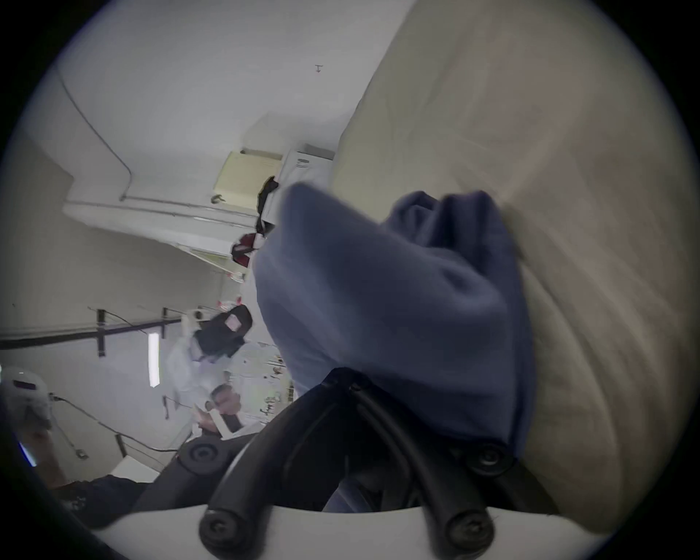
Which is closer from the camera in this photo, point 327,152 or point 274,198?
point 274,198

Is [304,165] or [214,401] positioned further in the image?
[304,165]

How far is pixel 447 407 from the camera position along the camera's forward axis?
0.063 metres

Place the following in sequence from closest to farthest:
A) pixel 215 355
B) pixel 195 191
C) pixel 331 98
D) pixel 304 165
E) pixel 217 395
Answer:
pixel 215 355 < pixel 217 395 < pixel 331 98 < pixel 304 165 < pixel 195 191

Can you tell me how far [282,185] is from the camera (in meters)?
1.136

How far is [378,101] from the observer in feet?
0.864

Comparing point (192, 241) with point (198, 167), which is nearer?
point (198, 167)

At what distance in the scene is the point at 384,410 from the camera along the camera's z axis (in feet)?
0.210

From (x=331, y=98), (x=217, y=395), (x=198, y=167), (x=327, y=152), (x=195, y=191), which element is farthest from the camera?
(x=195, y=191)

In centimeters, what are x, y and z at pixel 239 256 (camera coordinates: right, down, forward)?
(-61.1, -13.0, 103.8)

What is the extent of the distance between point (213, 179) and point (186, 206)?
432 millimetres

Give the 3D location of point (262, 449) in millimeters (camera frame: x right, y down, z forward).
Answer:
(-27, 52, 46)

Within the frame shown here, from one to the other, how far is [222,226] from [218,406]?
80.27 inches

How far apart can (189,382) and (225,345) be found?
0.336 feet

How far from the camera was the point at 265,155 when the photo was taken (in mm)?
1368

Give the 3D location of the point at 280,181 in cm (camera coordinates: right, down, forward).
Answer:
(-43.0, -60.8, 113.5)

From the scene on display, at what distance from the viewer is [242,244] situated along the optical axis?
3.485 ft

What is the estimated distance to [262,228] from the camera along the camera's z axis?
3.708ft

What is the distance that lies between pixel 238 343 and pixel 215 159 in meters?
1.935

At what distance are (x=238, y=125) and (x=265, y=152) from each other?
1.090 feet

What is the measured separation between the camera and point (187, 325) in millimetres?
255

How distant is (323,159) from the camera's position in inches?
49.08

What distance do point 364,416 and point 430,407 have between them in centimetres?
2.5
